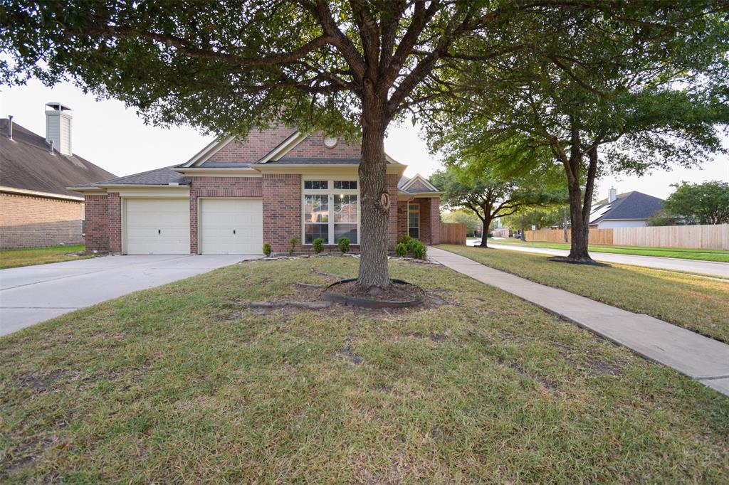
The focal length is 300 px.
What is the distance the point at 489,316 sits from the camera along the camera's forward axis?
3963 mm

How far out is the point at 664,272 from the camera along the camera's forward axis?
9062 mm

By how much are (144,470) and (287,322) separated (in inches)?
84.6

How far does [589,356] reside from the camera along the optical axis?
113 inches

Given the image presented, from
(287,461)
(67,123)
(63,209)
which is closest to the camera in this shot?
(287,461)

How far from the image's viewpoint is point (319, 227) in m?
11.4

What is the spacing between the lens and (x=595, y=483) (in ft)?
4.94

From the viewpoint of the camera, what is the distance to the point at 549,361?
2.71 m

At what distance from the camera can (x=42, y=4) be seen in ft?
9.47

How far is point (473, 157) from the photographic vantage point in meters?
11.6

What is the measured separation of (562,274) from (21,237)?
23098 mm

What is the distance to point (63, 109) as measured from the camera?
19953 millimetres

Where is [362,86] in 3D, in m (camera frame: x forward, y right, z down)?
(4.68, -0.04, -2.43)

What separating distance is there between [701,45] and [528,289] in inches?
190

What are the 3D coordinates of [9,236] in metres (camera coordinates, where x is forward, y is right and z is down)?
(14.20, -16.79, -0.29)

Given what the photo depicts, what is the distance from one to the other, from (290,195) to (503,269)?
766cm

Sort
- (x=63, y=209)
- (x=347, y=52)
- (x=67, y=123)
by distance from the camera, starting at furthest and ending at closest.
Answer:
(x=67, y=123) > (x=63, y=209) > (x=347, y=52)

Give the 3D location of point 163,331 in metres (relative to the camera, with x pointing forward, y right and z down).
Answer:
(3.41, -2.28, 1.01)

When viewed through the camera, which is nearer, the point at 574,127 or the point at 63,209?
the point at 574,127

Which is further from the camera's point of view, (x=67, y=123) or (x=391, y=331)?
(x=67, y=123)

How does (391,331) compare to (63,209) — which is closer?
(391,331)

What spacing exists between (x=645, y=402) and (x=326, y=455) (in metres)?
2.28

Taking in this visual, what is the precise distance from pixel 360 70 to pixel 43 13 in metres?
3.46
